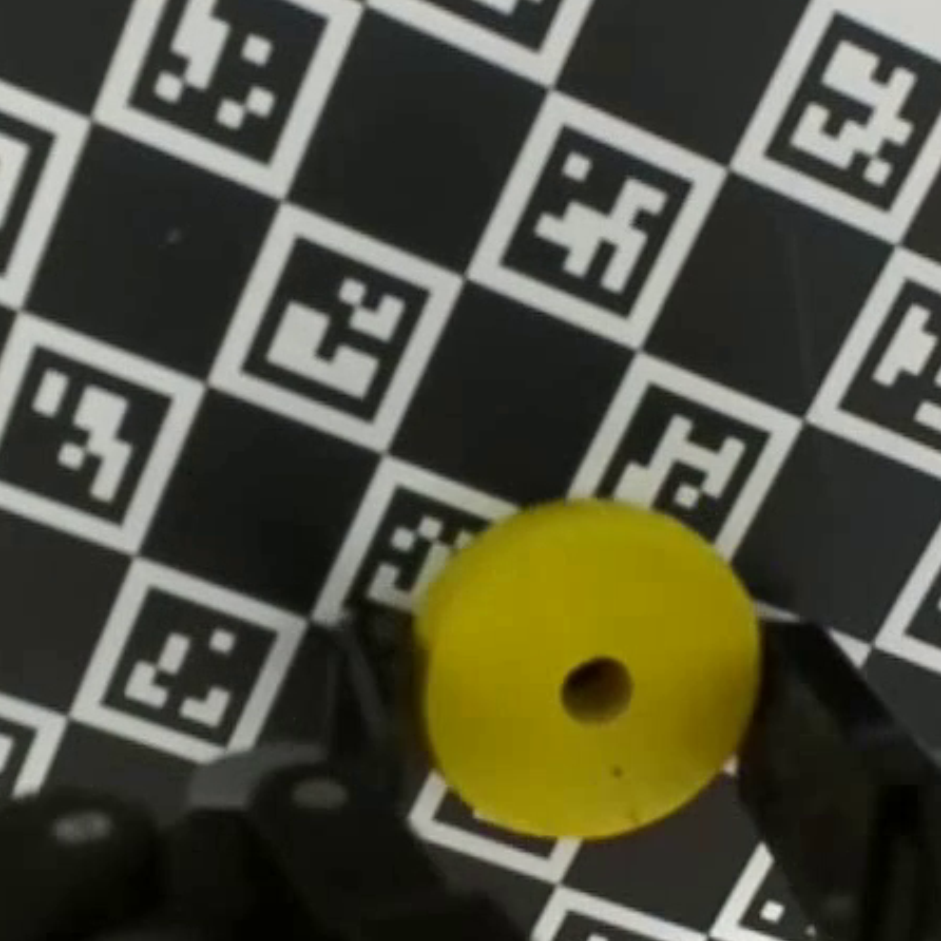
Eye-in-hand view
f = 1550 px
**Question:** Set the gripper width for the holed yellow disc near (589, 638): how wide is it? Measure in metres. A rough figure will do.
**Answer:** approx. 0.04 metres

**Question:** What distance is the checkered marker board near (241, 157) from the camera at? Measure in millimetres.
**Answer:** approx. 151 millimetres

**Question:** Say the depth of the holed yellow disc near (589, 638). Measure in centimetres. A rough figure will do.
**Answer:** approx. 16 centimetres

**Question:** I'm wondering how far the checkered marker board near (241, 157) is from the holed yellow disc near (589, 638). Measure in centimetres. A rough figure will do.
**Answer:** approx. 6 centimetres

